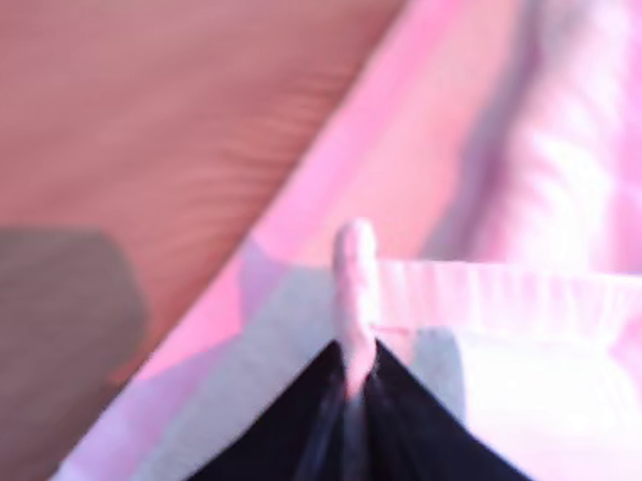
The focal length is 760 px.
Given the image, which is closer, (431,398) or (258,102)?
(431,398)

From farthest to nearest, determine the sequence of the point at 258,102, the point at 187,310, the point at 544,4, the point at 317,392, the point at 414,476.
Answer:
the point at 544,4
the point at 258,102
the point at 187,310
the point at 317,392
the point at 414,476

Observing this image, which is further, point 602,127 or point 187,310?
point 602,127

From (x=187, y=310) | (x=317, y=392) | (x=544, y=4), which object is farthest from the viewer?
(x=544, y=4)

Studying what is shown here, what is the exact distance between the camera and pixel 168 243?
0.620 feet

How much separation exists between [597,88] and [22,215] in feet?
0.563

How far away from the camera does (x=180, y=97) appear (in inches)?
8.10

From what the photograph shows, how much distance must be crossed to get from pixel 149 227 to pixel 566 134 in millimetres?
124

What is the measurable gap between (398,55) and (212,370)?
0.361ft

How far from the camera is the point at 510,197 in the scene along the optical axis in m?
0.212

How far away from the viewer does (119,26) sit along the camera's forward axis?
21.0 centimetres

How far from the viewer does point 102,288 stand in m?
0.181

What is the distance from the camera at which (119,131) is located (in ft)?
0.649

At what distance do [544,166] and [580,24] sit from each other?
0.061m

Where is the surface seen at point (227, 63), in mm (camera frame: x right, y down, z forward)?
(-26, -50, 214)

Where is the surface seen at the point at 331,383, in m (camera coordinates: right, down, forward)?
(0.002, 0.021, 0.115)

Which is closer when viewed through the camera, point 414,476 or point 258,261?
point 414,476

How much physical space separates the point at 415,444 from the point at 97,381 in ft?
0.324

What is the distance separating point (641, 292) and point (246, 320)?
0.108 metres

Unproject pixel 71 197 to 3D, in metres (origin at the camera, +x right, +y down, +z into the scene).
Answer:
(-0.061, -0.011, 0.188)

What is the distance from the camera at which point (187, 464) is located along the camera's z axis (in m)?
0.170

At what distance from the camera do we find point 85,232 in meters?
0.185

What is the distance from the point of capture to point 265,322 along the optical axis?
0.611 ft
